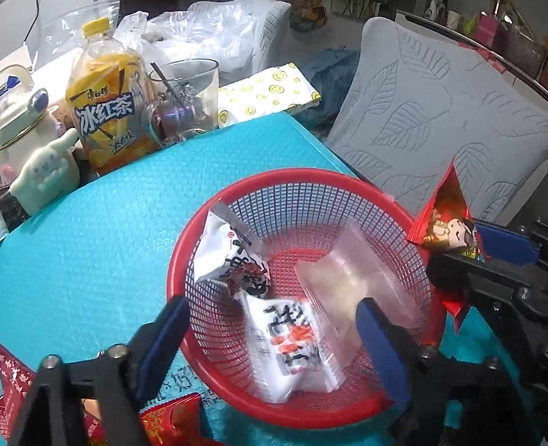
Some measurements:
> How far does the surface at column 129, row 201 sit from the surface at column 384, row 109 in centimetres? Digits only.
47.8
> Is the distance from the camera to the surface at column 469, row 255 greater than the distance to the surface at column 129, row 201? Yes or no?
No.
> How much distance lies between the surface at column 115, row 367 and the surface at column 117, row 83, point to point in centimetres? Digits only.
25.5
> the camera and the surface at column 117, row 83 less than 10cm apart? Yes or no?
No.
